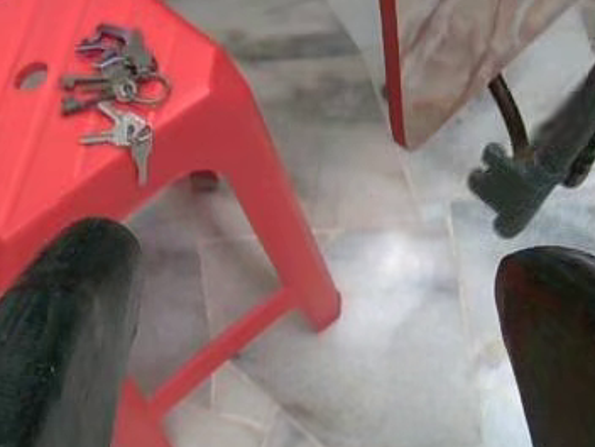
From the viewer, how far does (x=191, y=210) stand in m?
1.00

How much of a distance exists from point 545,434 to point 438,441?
763mm

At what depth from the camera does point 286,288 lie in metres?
0.77

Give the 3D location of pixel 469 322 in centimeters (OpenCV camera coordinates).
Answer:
(21.6, 12.6, 87.6)

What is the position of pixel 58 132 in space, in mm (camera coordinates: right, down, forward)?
(-187, -71, 528)

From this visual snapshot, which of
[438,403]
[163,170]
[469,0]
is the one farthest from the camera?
[438,403]

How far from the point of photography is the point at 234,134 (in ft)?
1.89

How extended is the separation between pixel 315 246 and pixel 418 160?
0.32 metres

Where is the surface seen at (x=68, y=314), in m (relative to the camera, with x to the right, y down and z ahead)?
(-0.024, 0.010, 0.072)

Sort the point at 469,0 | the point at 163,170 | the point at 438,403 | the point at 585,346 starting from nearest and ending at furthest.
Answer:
the point at 585,346
the point at 163,170
the point at 469,0
the point at 438,403

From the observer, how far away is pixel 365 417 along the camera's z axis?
2.725ft

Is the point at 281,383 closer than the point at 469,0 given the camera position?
No

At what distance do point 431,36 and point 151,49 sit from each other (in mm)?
258

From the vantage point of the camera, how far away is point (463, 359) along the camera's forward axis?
851mm

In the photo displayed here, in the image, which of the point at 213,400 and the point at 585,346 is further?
the point at 213,400

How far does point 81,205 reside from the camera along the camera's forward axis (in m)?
0.51

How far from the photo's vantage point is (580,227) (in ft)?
3.05

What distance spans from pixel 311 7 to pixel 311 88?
0.621ft

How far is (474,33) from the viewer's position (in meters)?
0.70

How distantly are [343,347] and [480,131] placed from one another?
1.288 feet

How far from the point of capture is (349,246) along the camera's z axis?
95.5 cm

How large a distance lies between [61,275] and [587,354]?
0.06 meters

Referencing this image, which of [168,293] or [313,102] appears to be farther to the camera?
[313,102]
